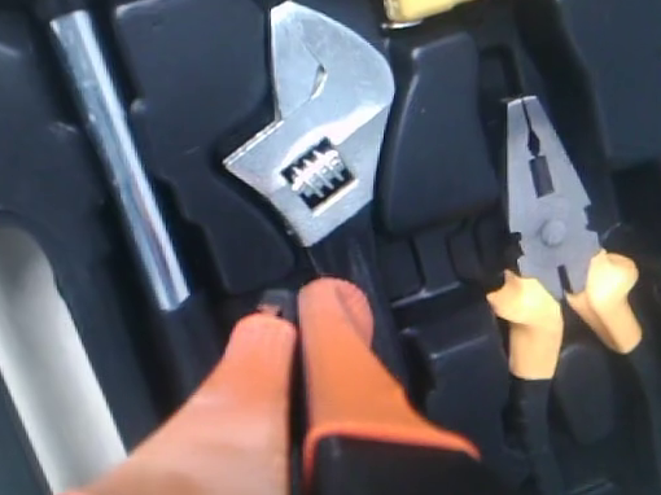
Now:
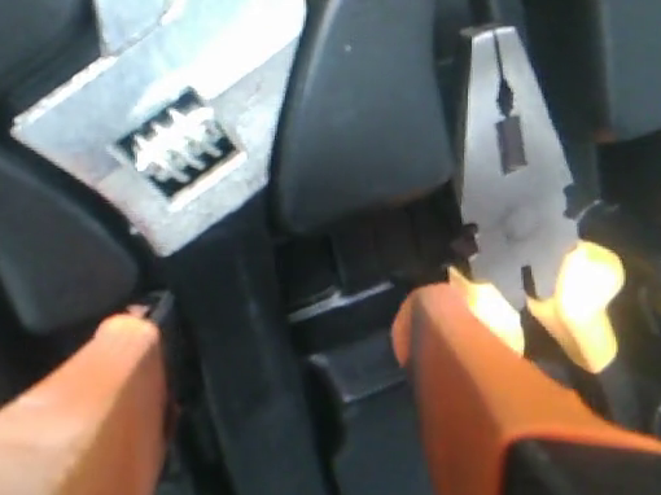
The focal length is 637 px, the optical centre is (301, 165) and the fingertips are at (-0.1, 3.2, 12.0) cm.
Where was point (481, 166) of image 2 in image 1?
[521, 191]
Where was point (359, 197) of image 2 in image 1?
[434, 210]
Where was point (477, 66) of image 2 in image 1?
[512, 122]
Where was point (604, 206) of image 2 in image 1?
[623, 227]
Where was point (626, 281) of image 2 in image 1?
[640, 279]
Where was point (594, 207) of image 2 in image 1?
[616, 228]
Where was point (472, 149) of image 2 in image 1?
[513, 180]
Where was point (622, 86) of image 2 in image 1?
[612, 126]
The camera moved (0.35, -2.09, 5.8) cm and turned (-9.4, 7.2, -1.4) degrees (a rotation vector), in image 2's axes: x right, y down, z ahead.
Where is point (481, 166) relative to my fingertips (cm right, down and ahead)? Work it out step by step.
Same point in image 1: (521, 191)
Lens distortion: small
Corrected for the turn = (521, 191) rotated by (9.4, -7.2, 1.4) degrees = (436, 91)
Shift in y = 91 − 166 = -75 px
Pixels from centre = 91 − 165 = -74 px
Depth = (focal length × move down − pixels from centre × move ahead) / shift = (637 × (-2.09) − (-74) × 5.8) / (-75) = (-1331.33 − (-429.2)) / (-75) = -902.13 / (-75) = 12.0 cm
Right of the camera = (x − centre x) × depth / focal length = (481 − 301) × 12.0 / 637 = 3.4 cm
Down from the camera = (y − centre y) × depth / focal length = (166 − 165) × 12.0 / 637 = 0.0 cm
Offset = (right, down, depth) − fingertips = (3.4, 0.0, 12.0) − (-0.1, 3.2, 12.0) = (3.5, -3.2, 0.0) cm
Between the fingers? no
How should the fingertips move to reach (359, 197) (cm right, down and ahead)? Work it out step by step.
Same point in image 1: (434, 210)
Lens distortion: small
Corrected for the turn = (434, 210) rotated by (9.4, -7.2, 1.4) degrees = (352, 107)
Shift in y = 107 − 197 = -90 px
Pixels from centre = 107 − 165 = -58 px
Depth = (focal length × move down − pixels from centre × move ahead) / shift = (637 × (-2.09) − (-58) × 5.8) / (-90) = (-1331.33 − (-336.4)) / (-90) = -994.93 / (-90) = 11.1 cm
Right of the camera = (x − centre x) × depth / focal length = (359 − 301) × 11.1 / 637 = 1.0 cm
Down from the camera = (y − centre y) × depth / focal length = (197 − 165) × 11.1 / 637 = 0.6 cm
Offset = (right, down, depth) − fingertips = (1.0, 0.6, 11.1) − (-0.1, 3.2, 12.0) = (1.1, -2.6, -0.9) cm
Between the fingers? no
